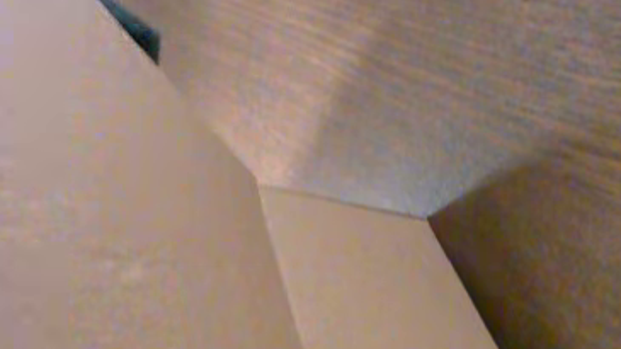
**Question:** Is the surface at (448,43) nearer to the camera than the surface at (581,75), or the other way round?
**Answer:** The surface at (581,75)

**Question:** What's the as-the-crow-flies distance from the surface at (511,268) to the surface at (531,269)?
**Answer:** Approx. 1.1 cm

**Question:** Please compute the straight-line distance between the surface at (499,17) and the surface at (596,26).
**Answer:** Approx. 5.2 cm

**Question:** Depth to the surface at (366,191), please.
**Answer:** Approx. 33.0 cm

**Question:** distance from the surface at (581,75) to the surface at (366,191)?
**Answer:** Approx. 14.3 cm

